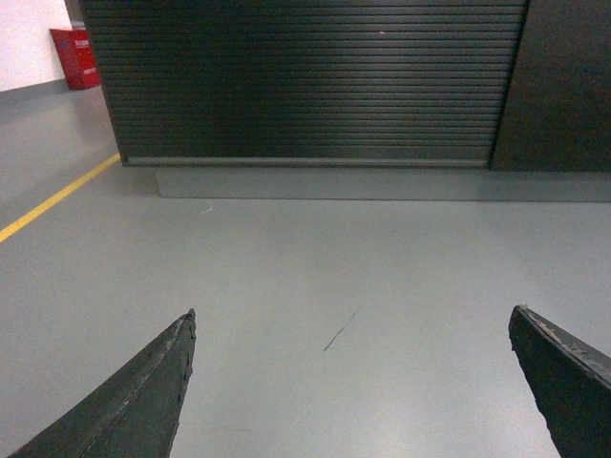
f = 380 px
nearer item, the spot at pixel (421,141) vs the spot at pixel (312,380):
spot at pixel (312,380)
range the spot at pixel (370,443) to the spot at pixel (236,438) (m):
0.238
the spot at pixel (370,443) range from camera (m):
0.671
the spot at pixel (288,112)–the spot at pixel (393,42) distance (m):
0.379
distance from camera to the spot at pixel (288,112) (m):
1.247
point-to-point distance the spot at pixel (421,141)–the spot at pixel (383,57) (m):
0.297
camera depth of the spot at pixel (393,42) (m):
1.135
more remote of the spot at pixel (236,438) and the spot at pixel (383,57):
spot at pixel (383,57)
